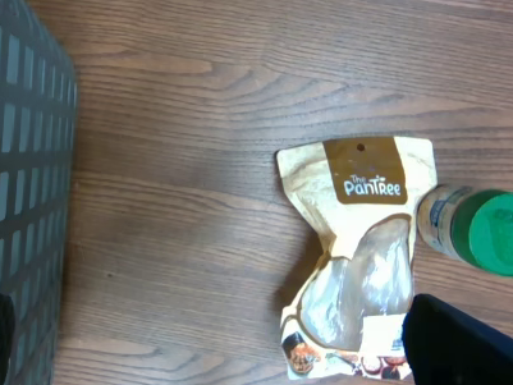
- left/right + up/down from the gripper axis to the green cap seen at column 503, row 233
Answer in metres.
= 0.232 to the right, 0.116 down
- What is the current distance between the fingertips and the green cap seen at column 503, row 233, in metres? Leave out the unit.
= 0.324
